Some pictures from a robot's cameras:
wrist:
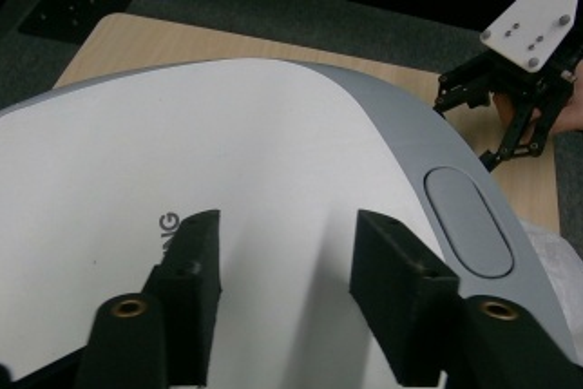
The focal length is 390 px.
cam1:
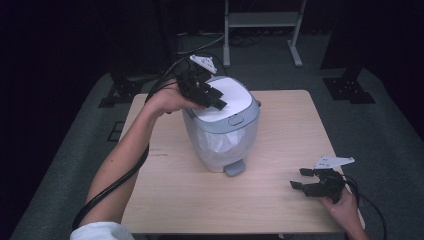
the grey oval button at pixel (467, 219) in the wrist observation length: 0.041 m
